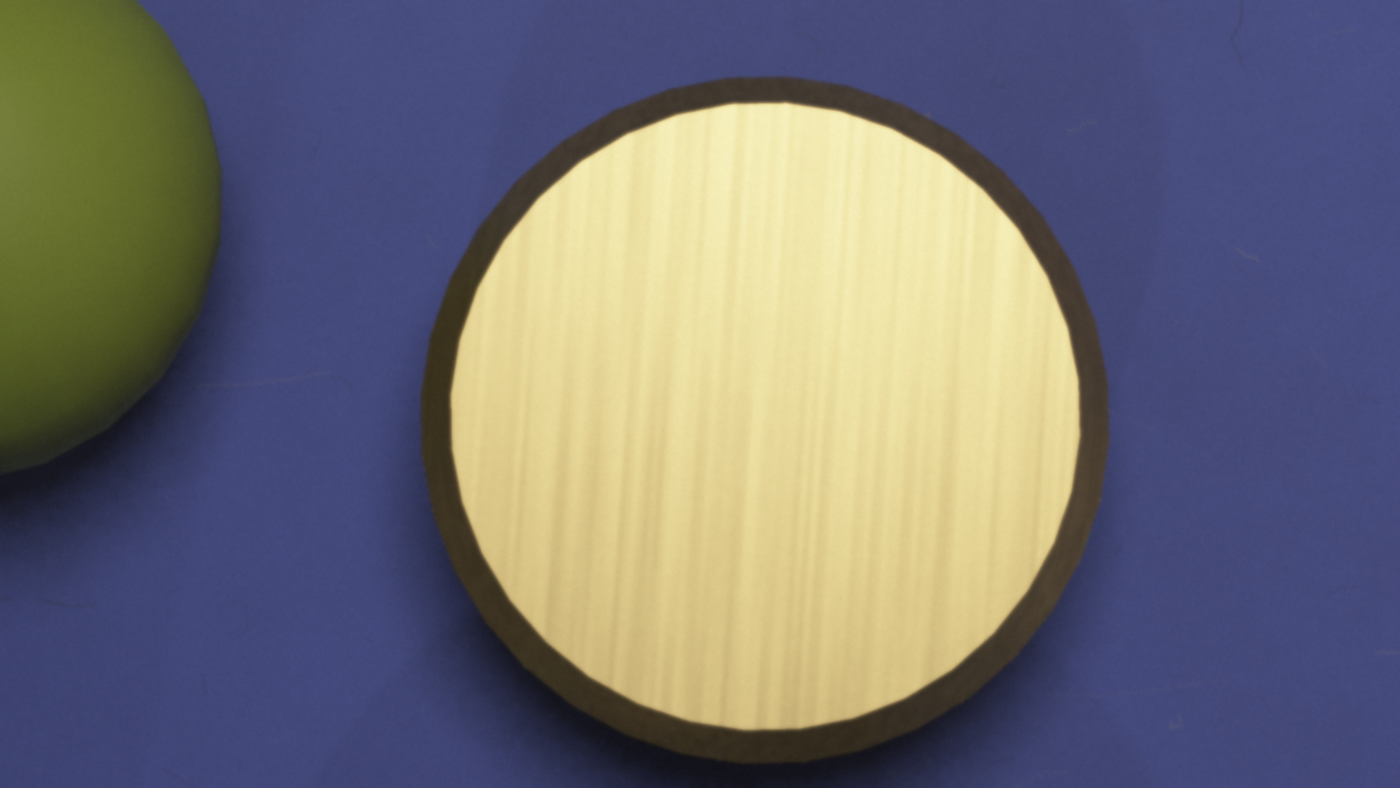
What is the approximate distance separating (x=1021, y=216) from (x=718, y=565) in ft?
0.19

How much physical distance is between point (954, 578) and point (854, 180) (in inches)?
1.98

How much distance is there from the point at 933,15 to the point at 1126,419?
58mm

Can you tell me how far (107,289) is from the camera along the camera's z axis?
0.59m

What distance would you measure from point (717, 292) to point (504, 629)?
49mm

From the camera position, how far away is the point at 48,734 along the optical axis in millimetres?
634

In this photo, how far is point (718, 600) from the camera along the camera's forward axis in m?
0.60

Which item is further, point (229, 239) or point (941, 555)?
point (229, 239)

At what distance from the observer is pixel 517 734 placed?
634 millimetres

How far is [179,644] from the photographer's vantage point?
0.64 meters

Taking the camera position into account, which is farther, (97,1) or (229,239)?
(229,239)

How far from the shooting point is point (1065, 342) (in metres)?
0.60

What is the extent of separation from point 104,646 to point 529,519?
0.07 m

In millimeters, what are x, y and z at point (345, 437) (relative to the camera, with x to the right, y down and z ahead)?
(-46, 6, 638)

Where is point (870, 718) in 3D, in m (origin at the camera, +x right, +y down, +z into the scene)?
(0.021, 0.040, 0.600)

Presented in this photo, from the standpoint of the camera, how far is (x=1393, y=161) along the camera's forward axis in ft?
2.10

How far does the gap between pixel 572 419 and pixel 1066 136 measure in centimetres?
8.2

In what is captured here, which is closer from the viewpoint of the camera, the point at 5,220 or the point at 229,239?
the point at 5,220

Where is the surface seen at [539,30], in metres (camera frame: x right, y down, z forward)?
(-0.021, -0.047, 0.642)

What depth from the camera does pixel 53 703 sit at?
2.082 ft

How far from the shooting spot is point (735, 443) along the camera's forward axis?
60.2 centimetres
